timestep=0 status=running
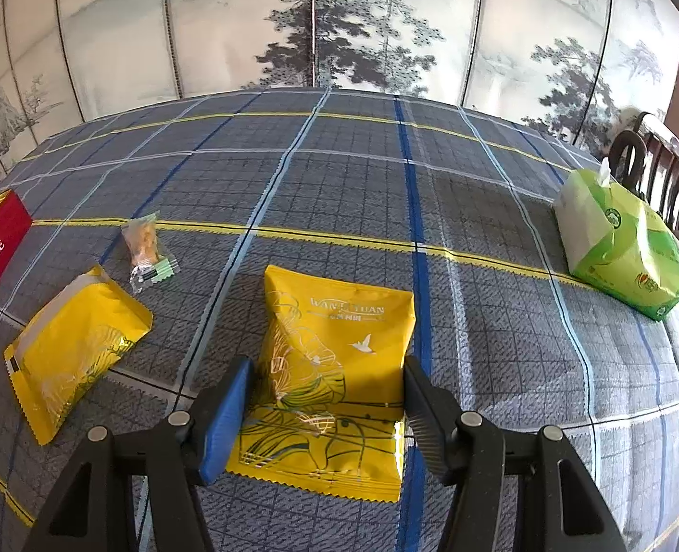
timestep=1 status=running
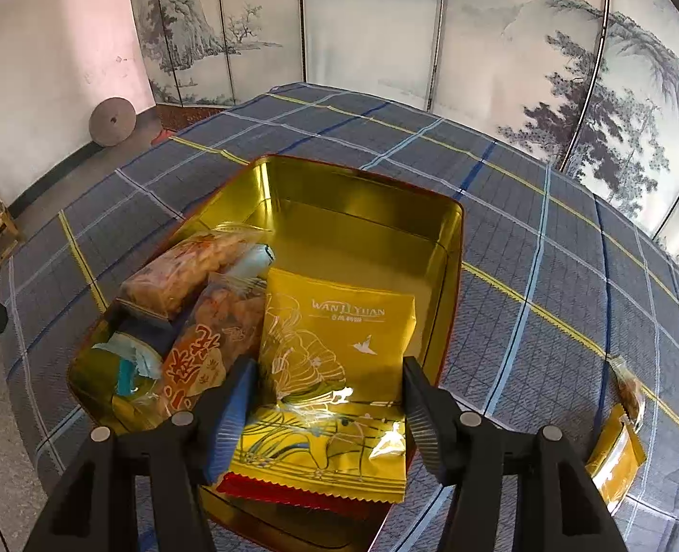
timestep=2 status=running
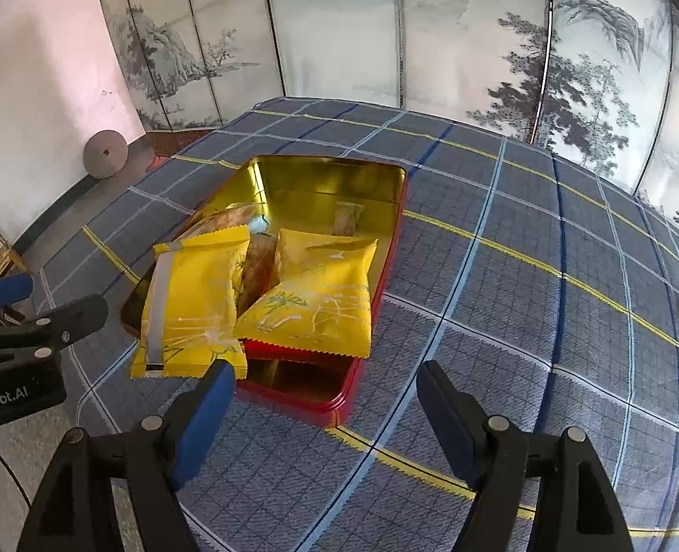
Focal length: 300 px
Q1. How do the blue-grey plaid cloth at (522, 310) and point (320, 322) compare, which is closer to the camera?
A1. Point (320, 322) is closest.

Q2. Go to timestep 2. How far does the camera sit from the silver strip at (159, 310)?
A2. I'd say 149 mm.

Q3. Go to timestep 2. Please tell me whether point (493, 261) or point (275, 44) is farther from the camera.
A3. Point (275, 44) is farther.

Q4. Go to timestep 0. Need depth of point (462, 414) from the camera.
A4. Estimated at 74 mm.

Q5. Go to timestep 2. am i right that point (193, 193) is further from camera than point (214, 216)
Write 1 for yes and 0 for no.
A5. 1

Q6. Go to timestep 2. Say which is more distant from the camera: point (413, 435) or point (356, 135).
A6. That would be point (356, 135).

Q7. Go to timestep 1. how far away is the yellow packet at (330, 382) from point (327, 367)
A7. It's about 6 mm.

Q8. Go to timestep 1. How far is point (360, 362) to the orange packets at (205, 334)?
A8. ~71 mm

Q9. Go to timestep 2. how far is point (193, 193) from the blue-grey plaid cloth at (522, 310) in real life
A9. It's about 411 mm.

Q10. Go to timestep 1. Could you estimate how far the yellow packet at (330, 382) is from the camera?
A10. Approximately 101 mm.

